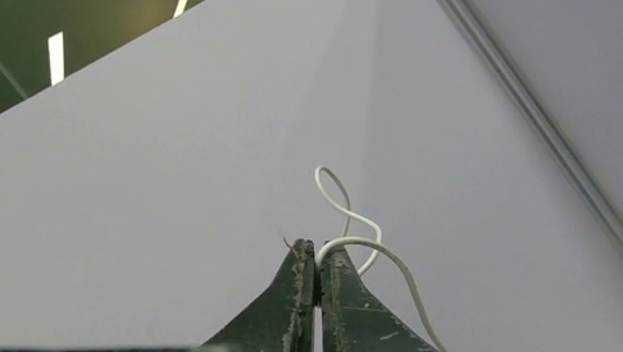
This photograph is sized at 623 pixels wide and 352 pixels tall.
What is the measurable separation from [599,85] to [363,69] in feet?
1.233

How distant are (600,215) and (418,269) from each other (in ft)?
1.329

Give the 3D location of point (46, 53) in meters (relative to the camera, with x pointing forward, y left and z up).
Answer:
(2.739, 1.304, 0.605)

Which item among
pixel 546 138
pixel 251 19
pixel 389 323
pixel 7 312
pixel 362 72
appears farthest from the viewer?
pixel 546 138

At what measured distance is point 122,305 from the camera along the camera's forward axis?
655 millimetres

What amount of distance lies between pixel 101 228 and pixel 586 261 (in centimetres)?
79.9

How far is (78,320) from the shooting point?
0.633m

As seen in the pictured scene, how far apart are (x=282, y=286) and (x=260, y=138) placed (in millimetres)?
665

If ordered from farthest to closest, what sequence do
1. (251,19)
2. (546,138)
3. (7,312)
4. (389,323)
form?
(546,138), (251,19), (7,312), (389,323)

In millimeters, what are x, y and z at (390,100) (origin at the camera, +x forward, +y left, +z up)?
(872, -124, 119)

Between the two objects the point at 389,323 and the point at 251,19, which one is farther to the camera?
the point at 251,19

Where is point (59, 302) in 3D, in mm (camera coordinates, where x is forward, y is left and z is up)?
(629, 287, -145)

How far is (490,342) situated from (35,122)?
0.712m

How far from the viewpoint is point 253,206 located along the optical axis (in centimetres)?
74.6

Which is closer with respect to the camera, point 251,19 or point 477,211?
point 251,19

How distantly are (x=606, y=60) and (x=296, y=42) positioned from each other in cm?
47.4

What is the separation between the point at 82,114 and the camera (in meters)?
0.686

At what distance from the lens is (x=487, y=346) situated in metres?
0.845

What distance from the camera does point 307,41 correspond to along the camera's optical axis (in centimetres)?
83.5

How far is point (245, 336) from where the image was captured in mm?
87

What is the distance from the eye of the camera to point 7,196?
63.4 cm

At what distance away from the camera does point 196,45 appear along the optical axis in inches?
30.12

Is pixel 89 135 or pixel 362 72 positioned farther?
pixel 362 72
